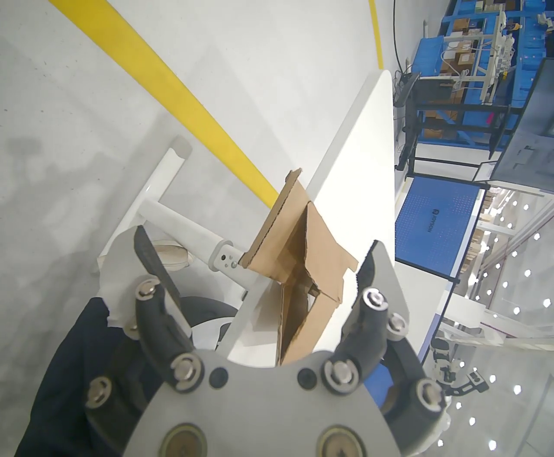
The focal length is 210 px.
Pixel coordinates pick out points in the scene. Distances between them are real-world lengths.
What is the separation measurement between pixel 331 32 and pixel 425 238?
3.15 metres

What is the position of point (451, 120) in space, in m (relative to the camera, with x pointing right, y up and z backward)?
(2.095, 1.256, -2.169)

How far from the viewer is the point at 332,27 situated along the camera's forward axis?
1.02m

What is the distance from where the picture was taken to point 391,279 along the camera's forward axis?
0.10 meters

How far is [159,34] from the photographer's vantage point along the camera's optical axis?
533 mm

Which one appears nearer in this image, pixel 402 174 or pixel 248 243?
pixel 248 243

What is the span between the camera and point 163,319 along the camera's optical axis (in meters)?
0.07

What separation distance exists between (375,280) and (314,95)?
126.8cm

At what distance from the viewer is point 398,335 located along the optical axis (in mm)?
78

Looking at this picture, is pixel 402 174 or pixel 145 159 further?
pixel 402 174

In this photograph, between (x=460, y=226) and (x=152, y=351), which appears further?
(x=460, y=226)

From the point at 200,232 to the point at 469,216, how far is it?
4.00 metres

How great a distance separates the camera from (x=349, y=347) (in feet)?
0.22

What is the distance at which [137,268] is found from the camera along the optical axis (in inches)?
3.51

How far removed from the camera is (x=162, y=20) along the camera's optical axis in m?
0.53

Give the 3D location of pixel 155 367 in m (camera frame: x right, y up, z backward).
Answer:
(-0.035, -0.043, -0.064)

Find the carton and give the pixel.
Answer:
(298, 268)

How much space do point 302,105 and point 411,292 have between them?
308.3 cm
